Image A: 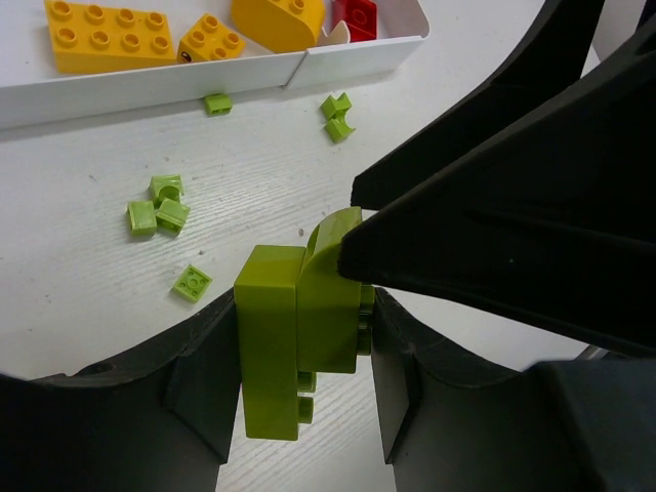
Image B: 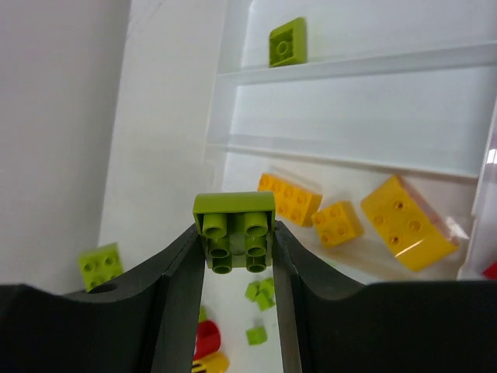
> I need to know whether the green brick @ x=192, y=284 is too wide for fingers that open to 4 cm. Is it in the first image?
no
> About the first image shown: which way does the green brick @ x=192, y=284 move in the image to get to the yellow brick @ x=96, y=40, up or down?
up
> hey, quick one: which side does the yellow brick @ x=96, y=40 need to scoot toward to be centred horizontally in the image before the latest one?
right
